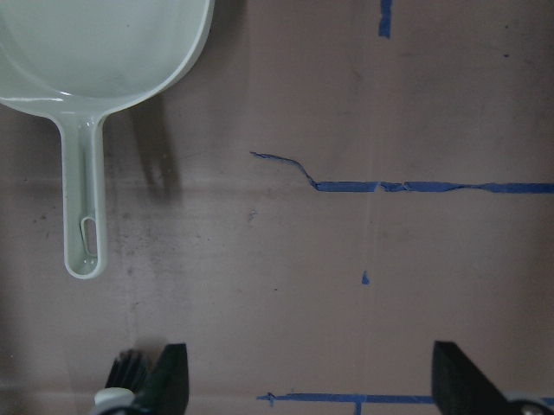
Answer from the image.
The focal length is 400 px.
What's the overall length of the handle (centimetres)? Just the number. 12.9
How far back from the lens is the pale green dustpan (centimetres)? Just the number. 36.6
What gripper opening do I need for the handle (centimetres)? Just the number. 3.1
